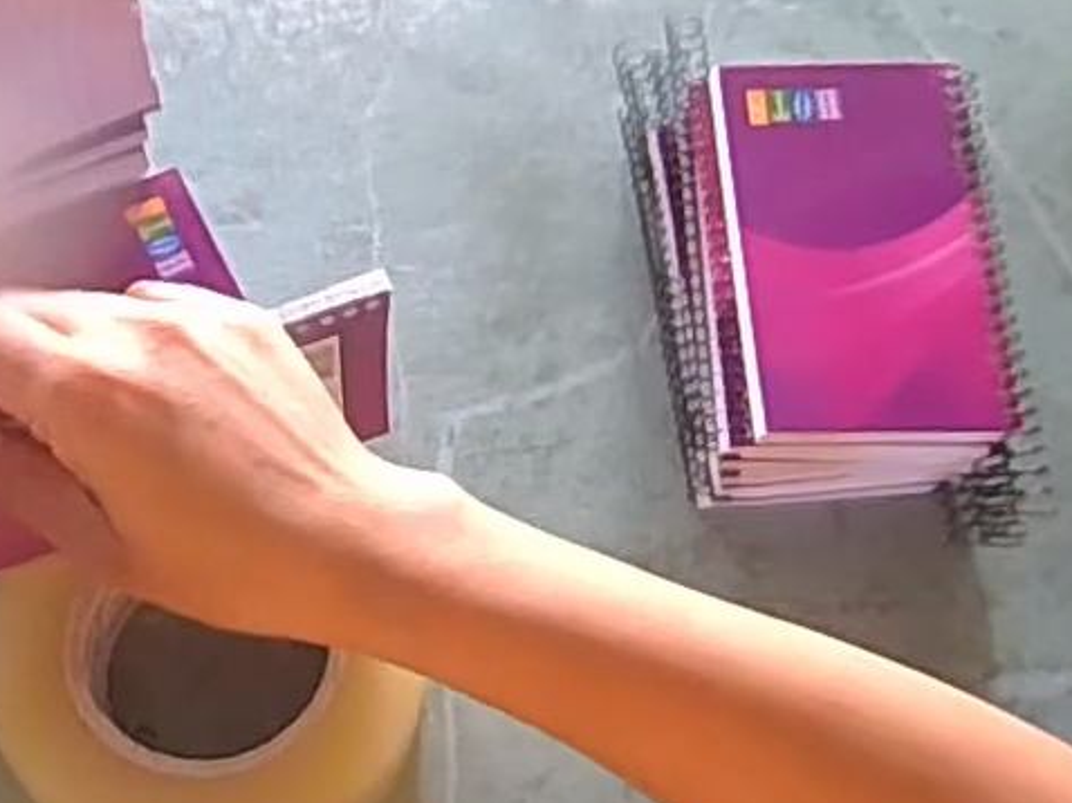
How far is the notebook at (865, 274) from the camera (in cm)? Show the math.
Edge pixels: (838, 66), (889, 437)
True size ≈ 11.6 cm
Size in pixels = √((889 − 838)² + (437 − 66)²) = 374 px
Focal length ≈ 1350 px
Distance from the camera = focal length × true size ÷ size in pixels = 1350 × 11.6 ÷ 374 = 41.9 cm
